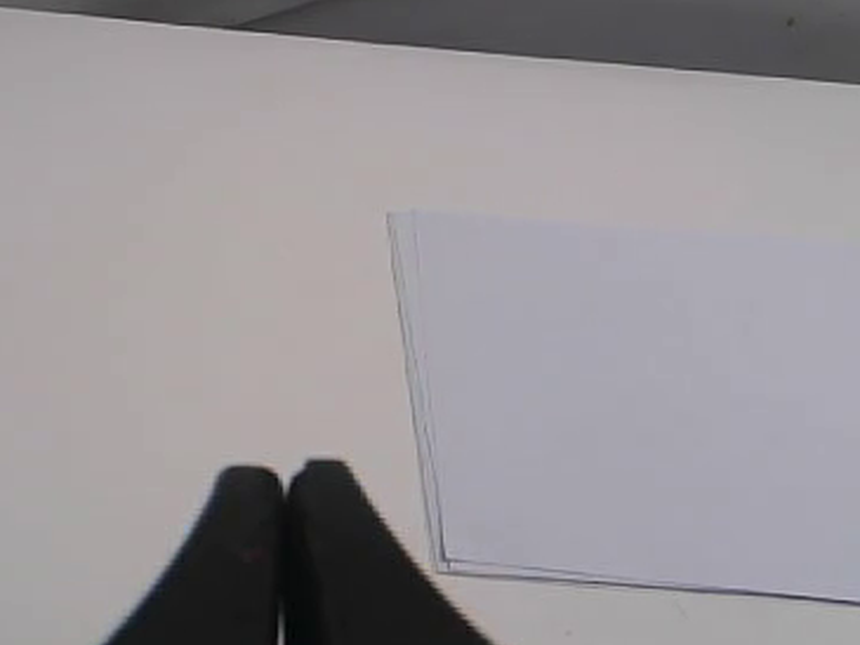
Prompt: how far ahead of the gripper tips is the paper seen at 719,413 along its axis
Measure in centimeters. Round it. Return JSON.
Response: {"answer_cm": 28}

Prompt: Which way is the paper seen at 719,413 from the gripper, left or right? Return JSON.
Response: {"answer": "right"}

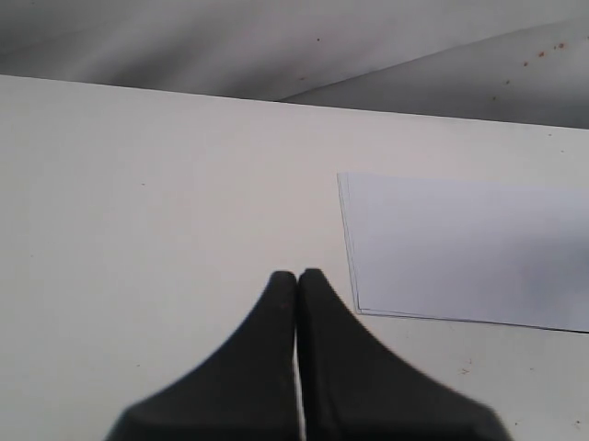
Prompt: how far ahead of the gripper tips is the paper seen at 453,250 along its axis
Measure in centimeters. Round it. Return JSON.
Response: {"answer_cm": 28}

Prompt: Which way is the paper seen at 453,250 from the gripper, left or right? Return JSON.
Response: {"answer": "right"}

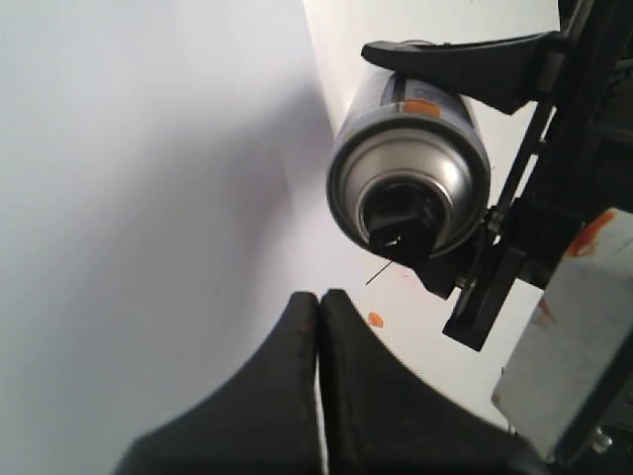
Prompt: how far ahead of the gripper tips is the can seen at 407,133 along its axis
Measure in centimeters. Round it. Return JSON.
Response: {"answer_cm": 6}

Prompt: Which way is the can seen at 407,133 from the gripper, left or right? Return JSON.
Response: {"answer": "right"}

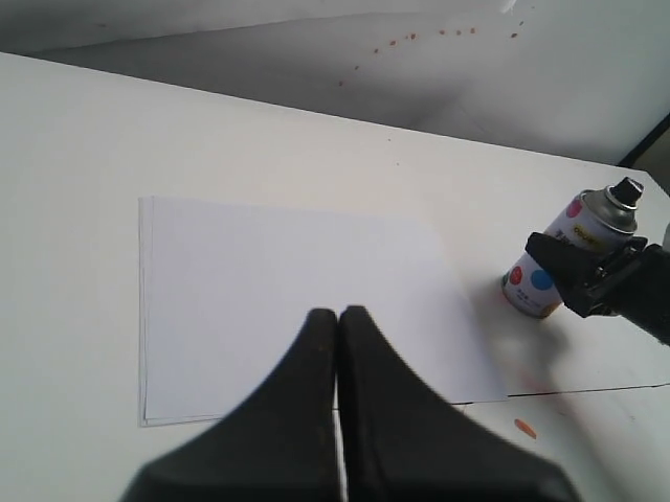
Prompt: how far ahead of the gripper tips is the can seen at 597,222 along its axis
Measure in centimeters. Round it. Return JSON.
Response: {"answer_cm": 33}

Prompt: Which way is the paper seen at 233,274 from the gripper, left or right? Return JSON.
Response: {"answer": "left"}

